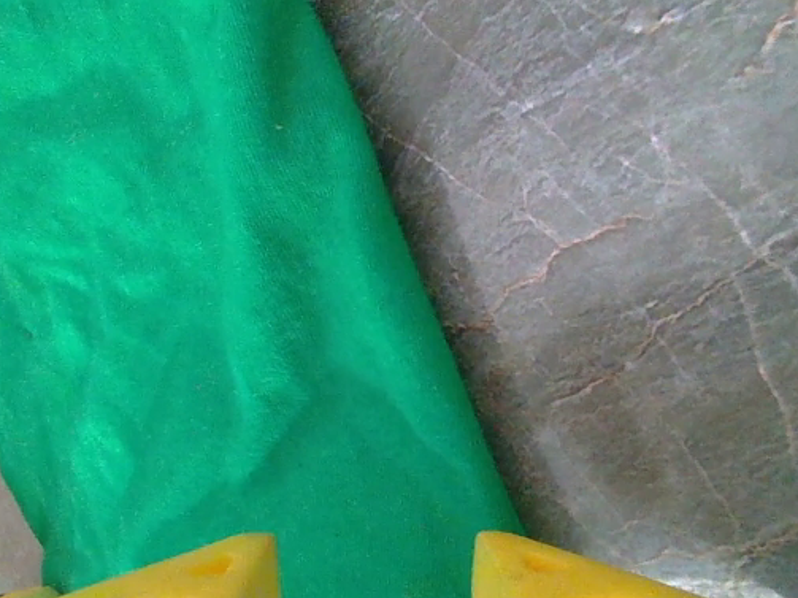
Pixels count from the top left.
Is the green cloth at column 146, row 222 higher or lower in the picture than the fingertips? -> higher
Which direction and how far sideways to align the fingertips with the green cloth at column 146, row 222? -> 5.6 centimeters left
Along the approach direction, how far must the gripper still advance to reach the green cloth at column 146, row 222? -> 8.0 centimeters
